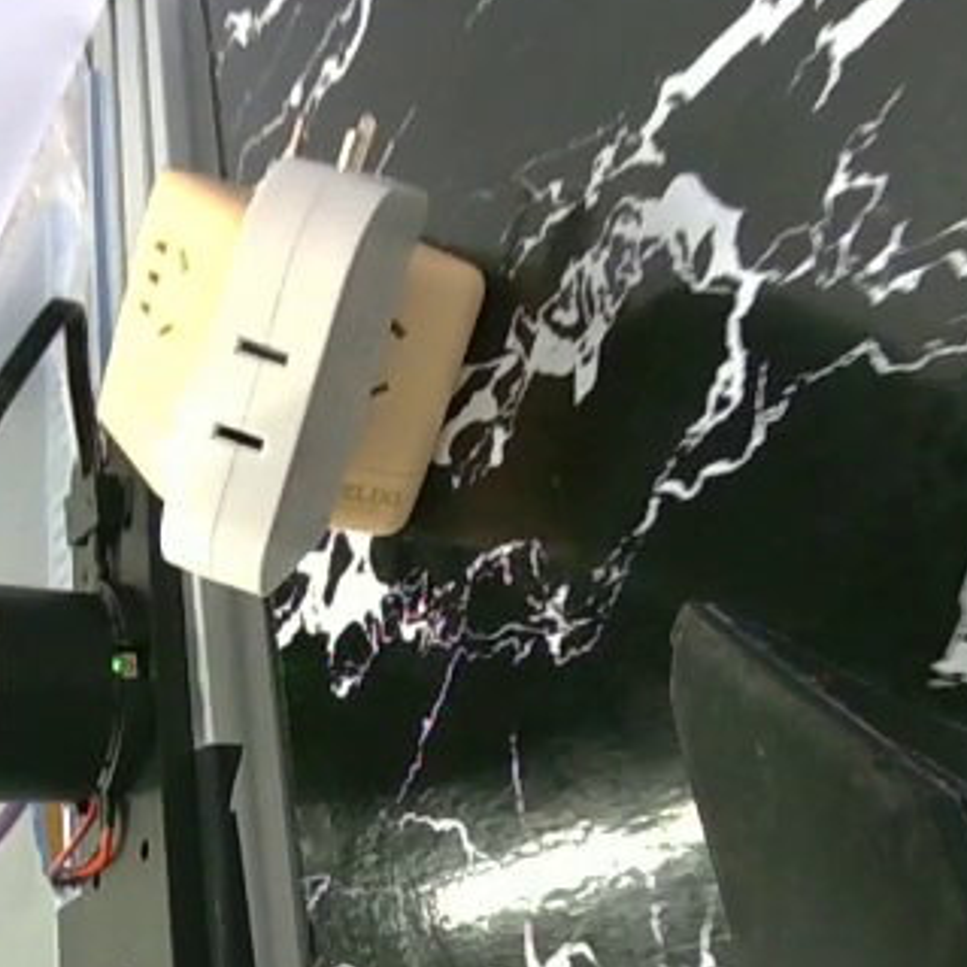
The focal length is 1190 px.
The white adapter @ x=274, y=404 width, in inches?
1.0 in
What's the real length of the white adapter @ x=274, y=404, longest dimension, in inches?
2.4 in
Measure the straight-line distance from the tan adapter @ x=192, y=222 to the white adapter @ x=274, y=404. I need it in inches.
2.8 in
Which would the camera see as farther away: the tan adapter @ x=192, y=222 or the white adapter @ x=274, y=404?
The tan adapter
